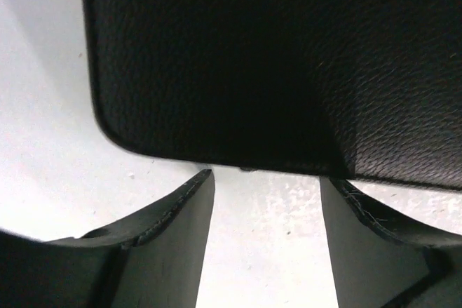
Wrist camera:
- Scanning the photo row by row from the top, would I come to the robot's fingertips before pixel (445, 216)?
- Yes.
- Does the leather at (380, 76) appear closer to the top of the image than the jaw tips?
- Yes.
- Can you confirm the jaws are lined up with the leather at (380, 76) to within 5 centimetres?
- No.
